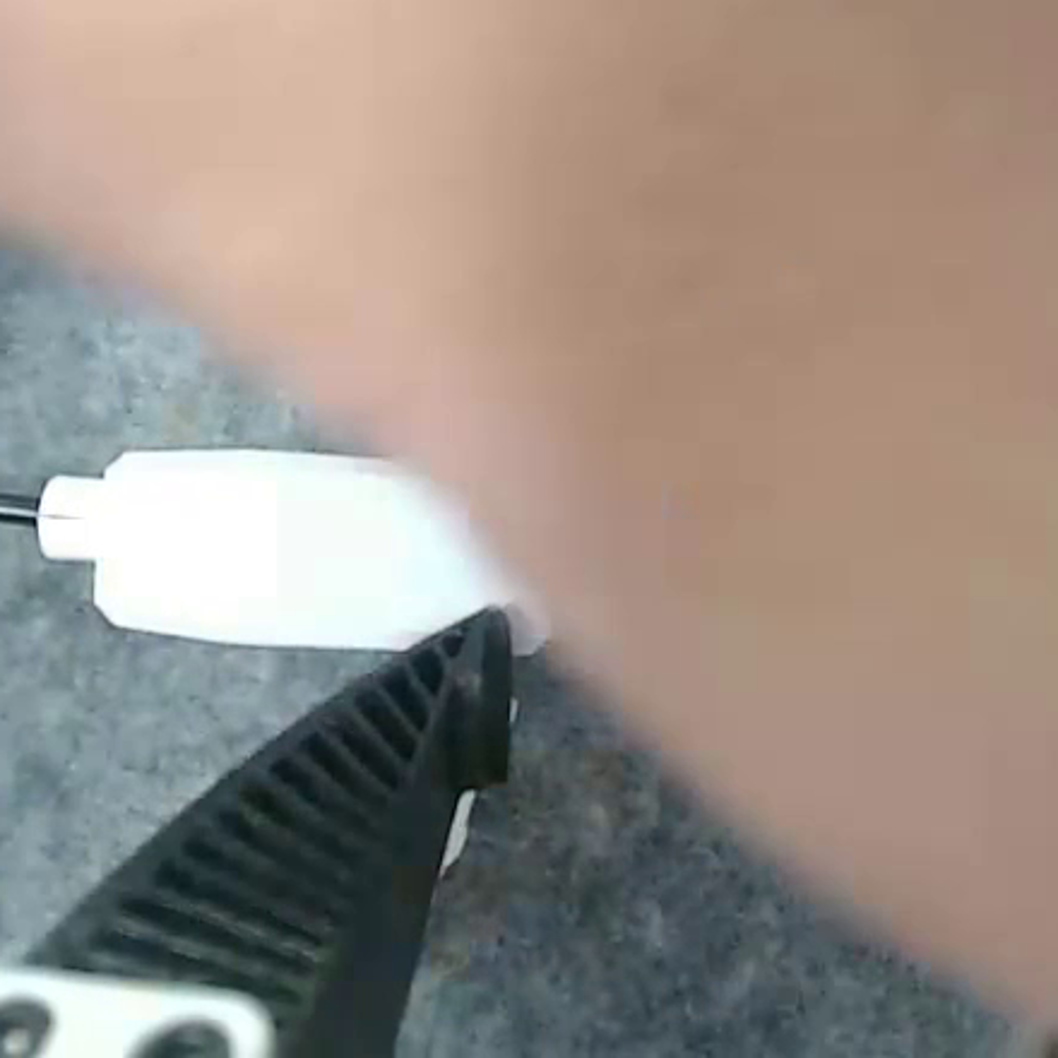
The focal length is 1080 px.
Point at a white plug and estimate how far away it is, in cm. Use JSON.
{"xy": [258, 542], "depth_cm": 13.7}
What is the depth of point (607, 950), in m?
0.14
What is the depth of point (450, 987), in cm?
13.9
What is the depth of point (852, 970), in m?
0.15
